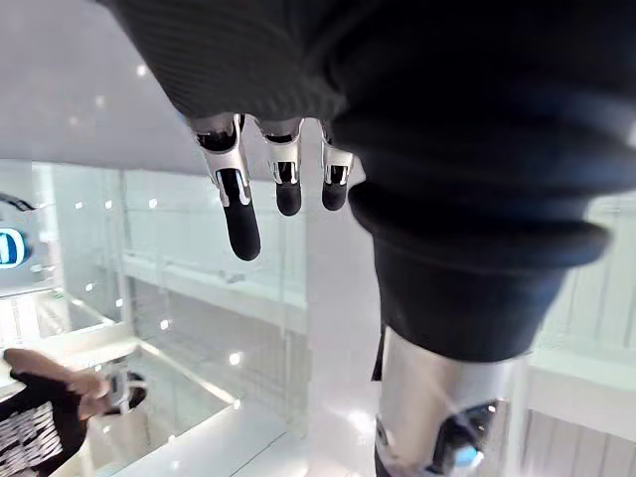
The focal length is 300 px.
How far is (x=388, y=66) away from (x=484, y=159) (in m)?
0.022

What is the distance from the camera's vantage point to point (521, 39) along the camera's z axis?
0.042 m

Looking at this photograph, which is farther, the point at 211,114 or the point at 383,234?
the point at 211,114

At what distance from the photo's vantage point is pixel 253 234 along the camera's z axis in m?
0.164

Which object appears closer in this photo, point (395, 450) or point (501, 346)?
point (501, 346)

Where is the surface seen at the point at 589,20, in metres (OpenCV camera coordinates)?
(0.035, -0.031, 0.039)

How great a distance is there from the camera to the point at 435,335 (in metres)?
0.068

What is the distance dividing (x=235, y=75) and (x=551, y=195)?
0.066 metres

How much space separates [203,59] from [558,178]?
71mm

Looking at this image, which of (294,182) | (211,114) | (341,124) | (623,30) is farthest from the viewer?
(294,182)

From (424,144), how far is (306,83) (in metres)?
0.029

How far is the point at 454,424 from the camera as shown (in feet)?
0.253

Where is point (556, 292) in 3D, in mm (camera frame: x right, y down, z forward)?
(48, 8, 63)

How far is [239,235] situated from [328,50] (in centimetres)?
12.4

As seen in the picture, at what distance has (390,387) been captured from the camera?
85mm

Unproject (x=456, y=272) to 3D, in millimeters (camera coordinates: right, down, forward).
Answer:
(26, 4, 59)

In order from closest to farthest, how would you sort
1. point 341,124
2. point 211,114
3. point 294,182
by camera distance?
point 341,124, point 211,114, point 294,182

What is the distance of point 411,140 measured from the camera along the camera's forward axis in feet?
0.173

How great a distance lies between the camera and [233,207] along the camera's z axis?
152 mm

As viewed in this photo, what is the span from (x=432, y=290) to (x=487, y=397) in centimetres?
3.3

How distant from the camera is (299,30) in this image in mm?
50

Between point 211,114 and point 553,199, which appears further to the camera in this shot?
point 211,114

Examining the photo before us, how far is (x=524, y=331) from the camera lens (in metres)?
0.065
